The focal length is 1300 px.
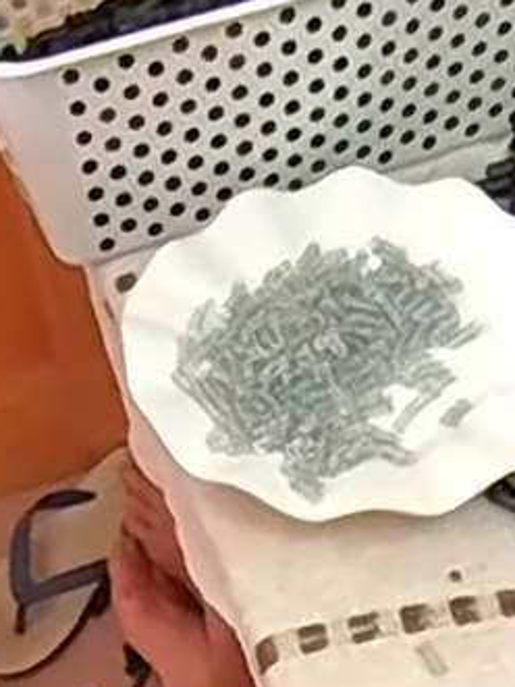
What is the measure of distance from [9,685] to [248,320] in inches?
21.74

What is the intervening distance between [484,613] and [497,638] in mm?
11

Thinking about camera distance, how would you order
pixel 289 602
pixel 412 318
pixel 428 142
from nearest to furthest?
pixel 289 602
pixel 412 318
pixel 428 142

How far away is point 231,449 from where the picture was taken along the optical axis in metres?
0.49

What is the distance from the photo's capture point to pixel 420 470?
1.569ft

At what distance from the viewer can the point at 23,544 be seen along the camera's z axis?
1.05 meters

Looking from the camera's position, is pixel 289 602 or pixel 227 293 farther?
pixel 227 293

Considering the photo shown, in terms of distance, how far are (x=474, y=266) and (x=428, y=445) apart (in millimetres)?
95

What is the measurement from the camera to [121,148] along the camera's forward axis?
0.55 metres

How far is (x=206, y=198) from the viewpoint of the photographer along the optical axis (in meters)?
0.58

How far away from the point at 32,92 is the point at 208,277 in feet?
0.34

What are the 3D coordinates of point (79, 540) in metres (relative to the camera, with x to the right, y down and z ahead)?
(-0.142, 0.159, 1.040)

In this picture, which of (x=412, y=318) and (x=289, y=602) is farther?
(x=412, y=318)

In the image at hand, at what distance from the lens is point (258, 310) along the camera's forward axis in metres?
0.54

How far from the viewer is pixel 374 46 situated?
22.03 inches

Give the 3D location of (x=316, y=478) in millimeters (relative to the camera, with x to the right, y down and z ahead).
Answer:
(22, 50, 475)

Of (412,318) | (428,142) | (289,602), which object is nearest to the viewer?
(289,602)

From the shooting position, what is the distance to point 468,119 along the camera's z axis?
1.998 ft

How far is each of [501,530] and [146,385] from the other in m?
0.15

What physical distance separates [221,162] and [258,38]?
0.197 feet

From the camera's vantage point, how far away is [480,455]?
0.48 m

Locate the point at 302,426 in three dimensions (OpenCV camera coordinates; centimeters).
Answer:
(1.7, 3.2, 49.5)
